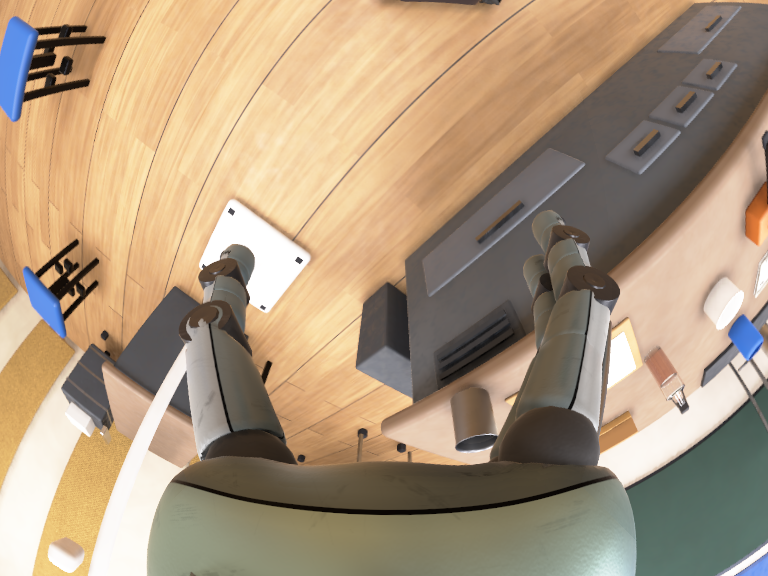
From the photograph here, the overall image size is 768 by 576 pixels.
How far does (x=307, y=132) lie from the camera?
92.7 cm

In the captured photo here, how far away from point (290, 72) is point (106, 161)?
1109mm

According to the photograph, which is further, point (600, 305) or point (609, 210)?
point (609, 210)

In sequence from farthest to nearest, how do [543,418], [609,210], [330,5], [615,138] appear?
[330,5] > [615,138] > [609,210] > [543,418]

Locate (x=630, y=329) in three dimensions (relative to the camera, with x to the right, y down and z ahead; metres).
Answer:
(0.438, 0.074, 0.382)

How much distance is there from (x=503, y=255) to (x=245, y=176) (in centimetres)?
99.2

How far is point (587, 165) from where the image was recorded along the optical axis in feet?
2.006

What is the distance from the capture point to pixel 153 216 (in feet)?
3.620

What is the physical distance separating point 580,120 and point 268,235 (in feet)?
4.191

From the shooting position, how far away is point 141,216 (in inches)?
43.25

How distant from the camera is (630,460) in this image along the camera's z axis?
6.153ft

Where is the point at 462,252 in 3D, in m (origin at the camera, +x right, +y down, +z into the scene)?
(0.246, -0.111, 0.883)

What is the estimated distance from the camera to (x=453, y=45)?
725mm

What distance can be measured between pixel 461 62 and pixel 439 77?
10.0 centimetres

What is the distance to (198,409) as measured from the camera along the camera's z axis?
2.11 inches

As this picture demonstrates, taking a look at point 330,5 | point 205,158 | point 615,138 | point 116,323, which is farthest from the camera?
point 116,323

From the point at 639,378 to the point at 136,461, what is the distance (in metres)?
1.263

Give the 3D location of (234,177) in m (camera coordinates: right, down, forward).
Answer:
(-0.610, -0.451, 1.019)

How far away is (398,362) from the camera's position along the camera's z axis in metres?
1.027

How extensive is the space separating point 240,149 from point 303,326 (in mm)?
928

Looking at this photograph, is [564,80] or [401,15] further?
[564,80]

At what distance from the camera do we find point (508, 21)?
64.1cm
